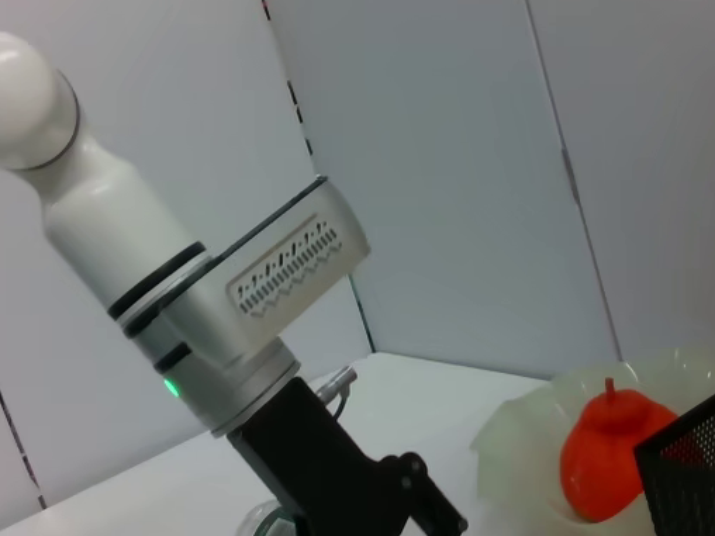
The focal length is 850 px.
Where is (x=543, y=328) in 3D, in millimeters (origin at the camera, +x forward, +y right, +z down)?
(773, 169, 55)

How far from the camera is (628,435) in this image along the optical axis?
51.9 cm

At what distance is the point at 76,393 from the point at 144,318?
52.4 cm

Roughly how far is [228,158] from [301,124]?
0.098 m

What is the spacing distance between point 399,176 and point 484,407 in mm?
251

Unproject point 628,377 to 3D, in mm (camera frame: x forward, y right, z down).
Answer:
(622, 198, 80)

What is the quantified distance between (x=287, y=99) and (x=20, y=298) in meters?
0.361

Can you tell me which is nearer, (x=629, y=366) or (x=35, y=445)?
(x=629, y=366)

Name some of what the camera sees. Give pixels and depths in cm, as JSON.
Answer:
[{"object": "orange", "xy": [608, 456], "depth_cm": 51.9}]

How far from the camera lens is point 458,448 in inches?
27.85

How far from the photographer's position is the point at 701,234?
59.3 cm

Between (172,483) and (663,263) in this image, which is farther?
(172,483)

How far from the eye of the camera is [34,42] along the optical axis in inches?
33.85

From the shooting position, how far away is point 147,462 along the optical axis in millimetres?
915

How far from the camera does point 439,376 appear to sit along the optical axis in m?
0.892

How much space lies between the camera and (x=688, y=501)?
1.180ft

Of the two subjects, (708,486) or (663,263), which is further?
(663,263)

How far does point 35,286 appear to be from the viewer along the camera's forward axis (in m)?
0.874
